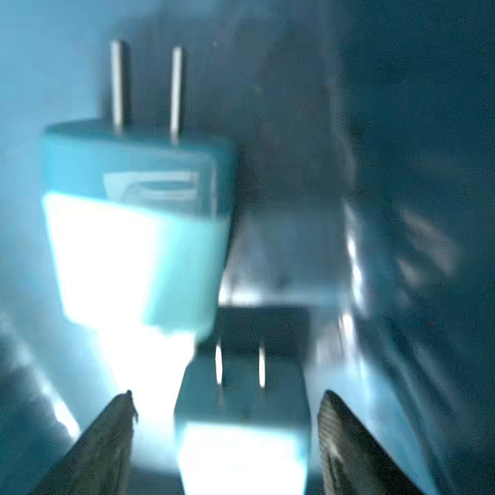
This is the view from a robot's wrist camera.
Right now, the blue plug at (241,424) is 11 mm from the gripper tips.
